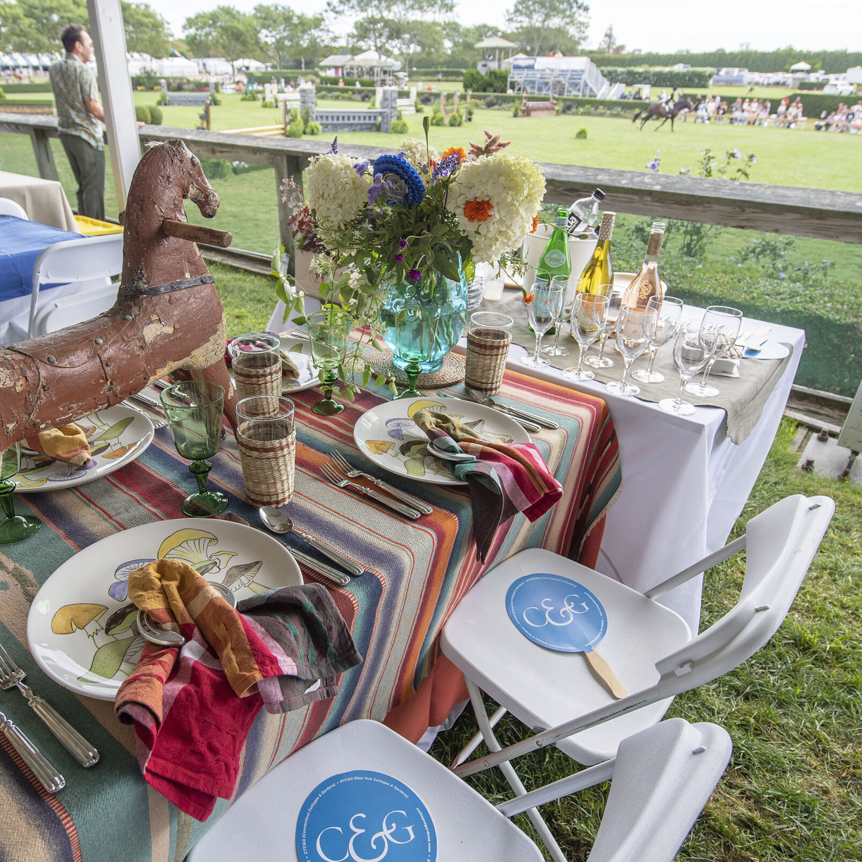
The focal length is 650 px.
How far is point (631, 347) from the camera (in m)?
1.266
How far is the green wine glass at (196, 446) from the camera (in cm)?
93.4
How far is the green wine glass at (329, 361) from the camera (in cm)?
124.6
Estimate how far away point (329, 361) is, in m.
1.204
